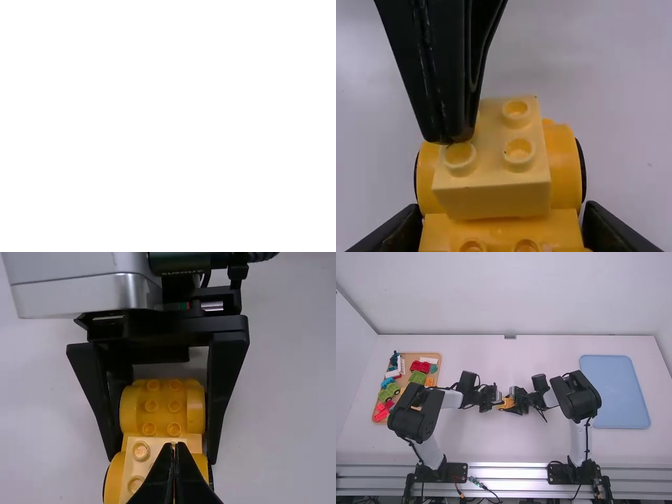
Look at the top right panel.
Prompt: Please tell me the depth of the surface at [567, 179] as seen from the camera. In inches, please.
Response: 3.4 in.

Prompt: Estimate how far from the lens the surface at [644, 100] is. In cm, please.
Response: 14.0 cm.

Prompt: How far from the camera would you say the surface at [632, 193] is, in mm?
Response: 107 mm.

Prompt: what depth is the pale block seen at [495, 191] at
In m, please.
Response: 0.072 m.

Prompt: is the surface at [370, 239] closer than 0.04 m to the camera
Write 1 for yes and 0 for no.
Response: 0

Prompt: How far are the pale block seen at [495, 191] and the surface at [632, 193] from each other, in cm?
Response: 6.7 cm.

